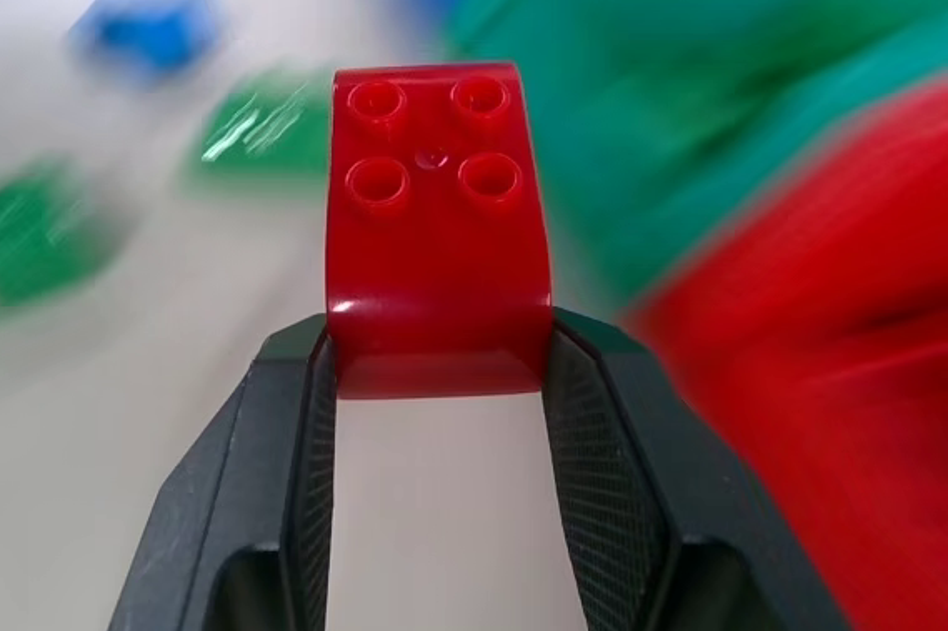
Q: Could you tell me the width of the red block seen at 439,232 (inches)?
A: About 1.2 inches, judging by the image.
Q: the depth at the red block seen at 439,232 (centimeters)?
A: 9.5 centimeters from the camera.
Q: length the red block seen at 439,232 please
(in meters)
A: Roughly 0.054 meters at its longest.
